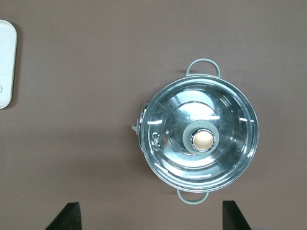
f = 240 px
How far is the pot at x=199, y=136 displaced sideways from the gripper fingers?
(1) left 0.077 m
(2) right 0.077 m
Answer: 2
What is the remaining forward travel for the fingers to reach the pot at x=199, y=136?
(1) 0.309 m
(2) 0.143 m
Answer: 1
